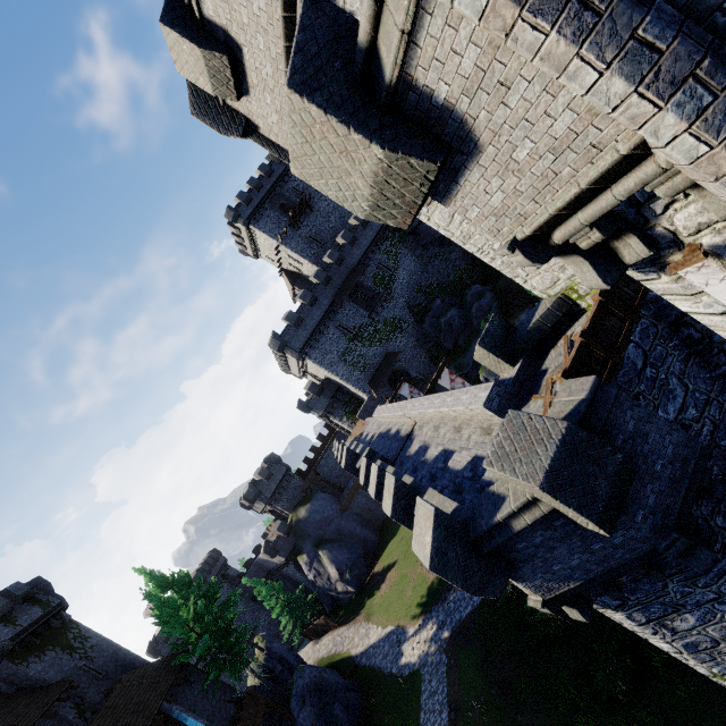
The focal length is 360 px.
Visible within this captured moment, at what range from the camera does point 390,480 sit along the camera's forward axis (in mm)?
12617

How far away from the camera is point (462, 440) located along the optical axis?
14.1 metres

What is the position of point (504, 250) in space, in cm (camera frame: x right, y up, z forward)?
(179, 143, 461)

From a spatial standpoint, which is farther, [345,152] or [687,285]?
[687,285]

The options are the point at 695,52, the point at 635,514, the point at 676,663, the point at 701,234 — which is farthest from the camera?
the point at 676,663

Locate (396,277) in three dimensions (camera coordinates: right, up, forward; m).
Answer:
(4.09, 10.47, 44.38)

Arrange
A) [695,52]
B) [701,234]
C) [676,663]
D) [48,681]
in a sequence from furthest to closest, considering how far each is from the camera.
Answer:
[48,681], [676,663], [701,234], [695,52]

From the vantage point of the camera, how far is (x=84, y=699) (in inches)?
997

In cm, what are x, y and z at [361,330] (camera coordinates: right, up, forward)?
(-20, 380, 4266)

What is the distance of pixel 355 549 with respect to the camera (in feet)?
143

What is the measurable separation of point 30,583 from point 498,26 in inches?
1800

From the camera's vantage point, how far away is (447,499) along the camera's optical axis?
399 inches

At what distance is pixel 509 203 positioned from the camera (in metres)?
4.18

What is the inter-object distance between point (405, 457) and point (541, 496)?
517 inches

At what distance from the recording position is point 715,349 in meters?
8.71

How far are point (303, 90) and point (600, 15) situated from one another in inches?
102

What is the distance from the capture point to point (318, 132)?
404 centimetres

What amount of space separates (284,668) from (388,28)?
4120 centimetres

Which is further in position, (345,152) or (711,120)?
(345,152)

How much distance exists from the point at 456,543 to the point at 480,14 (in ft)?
28.6

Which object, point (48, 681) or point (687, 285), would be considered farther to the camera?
point (48, 681)

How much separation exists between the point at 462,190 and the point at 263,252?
55.1m

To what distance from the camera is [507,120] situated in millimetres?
3369
